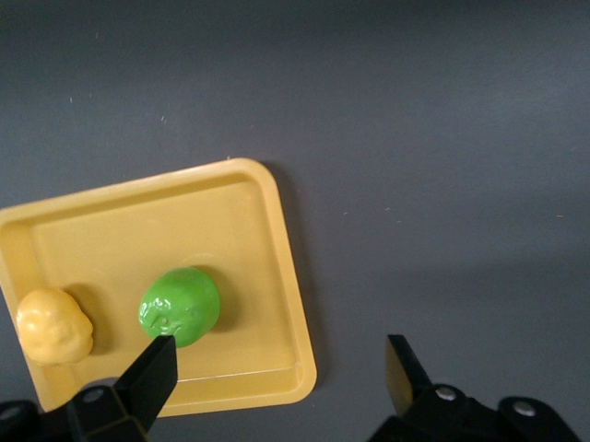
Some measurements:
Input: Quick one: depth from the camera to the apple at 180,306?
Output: Its depth is about 33.5 cm.
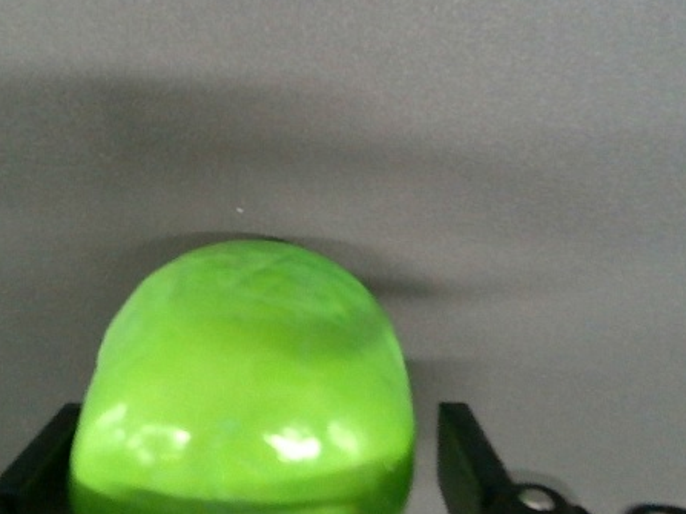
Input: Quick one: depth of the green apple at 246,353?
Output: Its depth is about 11.3 cm.
